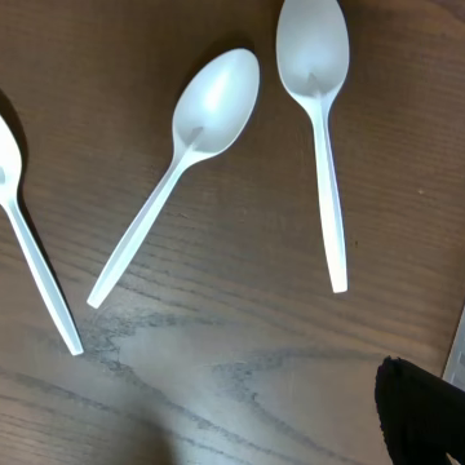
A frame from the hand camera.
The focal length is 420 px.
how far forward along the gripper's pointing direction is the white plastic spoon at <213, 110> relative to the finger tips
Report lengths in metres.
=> 0.160 metres
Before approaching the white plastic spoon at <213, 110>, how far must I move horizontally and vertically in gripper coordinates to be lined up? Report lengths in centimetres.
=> 2.1 centimetres to the right and 3.2 centimetres up
